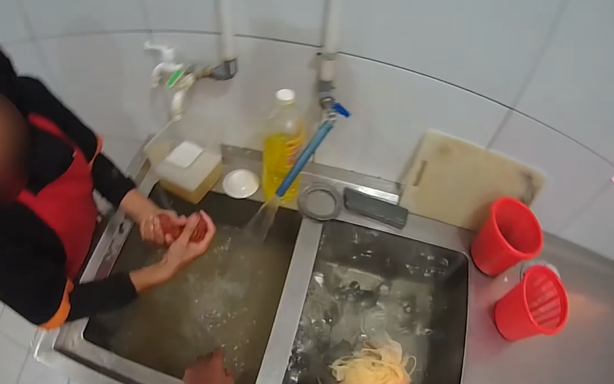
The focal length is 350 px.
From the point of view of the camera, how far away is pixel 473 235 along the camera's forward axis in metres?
0.83

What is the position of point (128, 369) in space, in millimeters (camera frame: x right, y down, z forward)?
(-350, 350, 555)

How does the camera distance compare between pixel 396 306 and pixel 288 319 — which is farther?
pixel 396 306

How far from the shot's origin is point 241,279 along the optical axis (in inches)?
34.49

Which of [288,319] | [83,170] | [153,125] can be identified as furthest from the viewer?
[153,125]

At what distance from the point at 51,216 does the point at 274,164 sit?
1.518 ft

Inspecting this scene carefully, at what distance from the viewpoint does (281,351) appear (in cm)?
63.4

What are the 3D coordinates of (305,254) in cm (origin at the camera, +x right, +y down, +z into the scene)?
(-0.3, 13.8, 76.4)

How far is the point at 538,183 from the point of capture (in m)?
0.74

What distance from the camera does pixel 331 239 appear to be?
1017mm

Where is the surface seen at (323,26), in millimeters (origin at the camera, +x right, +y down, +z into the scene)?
(41, -312, 601)

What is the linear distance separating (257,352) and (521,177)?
79.9 cm

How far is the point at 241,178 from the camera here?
2.791ft

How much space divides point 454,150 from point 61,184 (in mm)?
816

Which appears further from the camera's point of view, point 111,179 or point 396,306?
point 396,306

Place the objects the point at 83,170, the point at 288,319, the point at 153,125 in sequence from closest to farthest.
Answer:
1. the point at 83,170
2. the point at 288,319
3. the point at 153,125

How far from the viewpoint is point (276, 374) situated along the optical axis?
1.983 ft

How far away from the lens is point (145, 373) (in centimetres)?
54.4

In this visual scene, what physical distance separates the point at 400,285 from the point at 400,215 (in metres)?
0.21

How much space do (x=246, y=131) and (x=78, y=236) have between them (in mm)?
470

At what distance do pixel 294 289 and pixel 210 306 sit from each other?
257mm

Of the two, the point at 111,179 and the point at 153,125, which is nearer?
the point at 111,179

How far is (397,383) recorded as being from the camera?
1.684 ft
